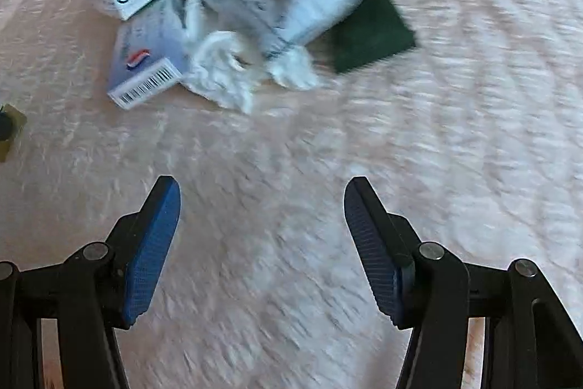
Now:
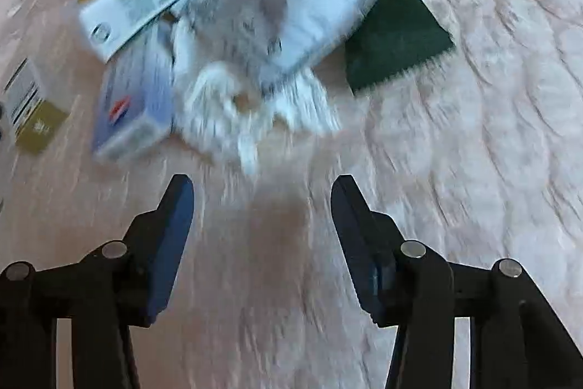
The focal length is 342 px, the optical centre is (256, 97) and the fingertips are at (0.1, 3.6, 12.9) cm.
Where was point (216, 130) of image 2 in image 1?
[220, 79]
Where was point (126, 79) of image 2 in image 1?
[143, 36]
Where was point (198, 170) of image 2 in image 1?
[198, 118]
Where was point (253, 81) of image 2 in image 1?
[257, 46]
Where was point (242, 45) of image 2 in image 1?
[250, 19]
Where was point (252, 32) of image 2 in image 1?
[261, 9]
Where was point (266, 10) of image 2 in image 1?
out of view
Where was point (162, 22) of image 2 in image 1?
out of view
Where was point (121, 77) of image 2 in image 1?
[138, 34]
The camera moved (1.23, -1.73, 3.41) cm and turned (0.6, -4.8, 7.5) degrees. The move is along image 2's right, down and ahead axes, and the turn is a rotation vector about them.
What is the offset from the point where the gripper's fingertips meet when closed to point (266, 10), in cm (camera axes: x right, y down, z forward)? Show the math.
Same point in image 1: out of view, so can't triangulate
Depth ≈ 14.7 cm
Right of the camera = (x − centre x) × depth ÷ focal length = (266 − 256) × 14.7 ÷ 342 = 0.4 cm
Down from the camera = (y − centre y) × depth ÷ focal length = (10 − 97) × 14.7 ÷ 342 = -3.7 cm
Offset = (right, down, depth) − fingertips = (0.4, -3.7, 14.7) − (0.1, 3.6, 12.9) = (0.3, -7.3, 1.8) cm
Between the fingers? no
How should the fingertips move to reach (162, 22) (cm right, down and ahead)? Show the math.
Same point in image 1: out of view, so can't triangulate
Depth ≈ 21.1 cm
Right of the camera ≈ -6.1 cm
Down from the camera ≈ -4.8 cm
Offset = (right, down, depth) − fingertips = (-6.1, -4.8, 21.1) − (0.1, 3.6, 12.9) = (-6.2, -8.4, 8.2) cm
Between the fingers? no
